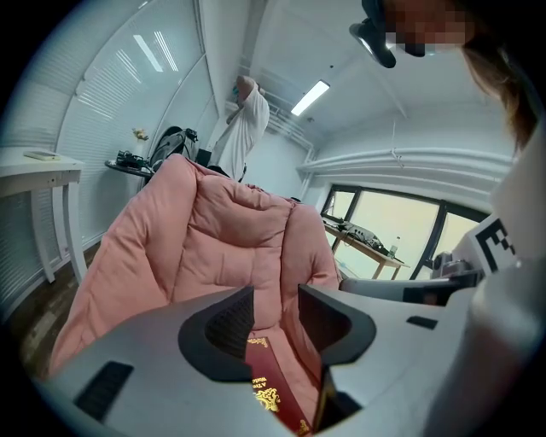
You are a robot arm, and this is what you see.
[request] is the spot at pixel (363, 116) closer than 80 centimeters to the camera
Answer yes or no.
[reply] No
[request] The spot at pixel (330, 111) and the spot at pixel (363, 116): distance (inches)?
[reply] Approximately 28.7 inches
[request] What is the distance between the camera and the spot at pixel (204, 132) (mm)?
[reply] Approximately 2385 millimeters
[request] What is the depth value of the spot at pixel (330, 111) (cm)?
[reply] Approximately 225.9 centimeters
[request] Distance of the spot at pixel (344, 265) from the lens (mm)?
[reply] Approximately 2271 millimeters
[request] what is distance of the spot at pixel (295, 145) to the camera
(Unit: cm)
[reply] Approximately 356.1 centimeters
